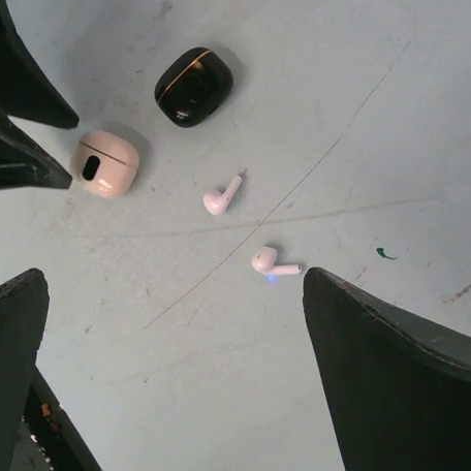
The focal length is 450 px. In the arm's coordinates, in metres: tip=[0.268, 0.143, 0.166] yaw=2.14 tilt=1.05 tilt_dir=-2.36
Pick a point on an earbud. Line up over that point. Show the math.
Earbud: pixel (215, 199)
Spot straight below the gripper: (261, 279)
Gap right in the picture ≈ -0.027 m
Gap up in the picture ≈ 0.053 m
Picture right, in the arm's axes = (cos(yaw), sin(yaw)) = (cos(2.14), sin(2.14)) = (-0.539, 0.842)
Picture up, in the arm's axes = (-sin(yaw), cos(yaw)) = (-0.842, -0.539)
Move = gap right * picture right + gap up * picture up = -0.027 * (-0.539, 0.842) + 0.053 * (-0.842, -0.539) = (-0.030, -0.051) m
Target = tip + move = (0.268, 0.143) + (-0.030, -0.051) = (0.238, 0.092) m
Distance to move = sqrt((-0.030)^2 + (-0.051)^2) = 0.059 m
Already lined up (within 0.02 m)? 0.059 >= 0.02, so no
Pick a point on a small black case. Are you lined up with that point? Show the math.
Small black case: pixel (194, 86)
Spot straight below the gripper: (261, 279)
Gap right in the picture ≈ -0.035 m
Gap up in the picture ≈ 0.131 m
Picture right, in the arm's axes = (cos(yaw), sin(yaw)) = (cos(2.14), sin(2.14)) = (-0.539, 0.842)
Picture up, in the arm's axes = (-sin(yaw), cos(yaw)) = (-0.842, -0.539)
Move = gap right * picture right + gap up * picture up = -0.035 * (-0.539, 0.842) + 0.131 * (-0.842, -0.539) = (-0.091, -0.100) m
Target = tip + move = (0.268, 0.143) + (-0.091, -0.100) = (0.177, 0.043) m
Distance to move = sqrt((-0.091)^2 + (-0.100)^2) = 0.135 m
Lined up (within 0.02 m)? 0.135 >= 0.02, so no
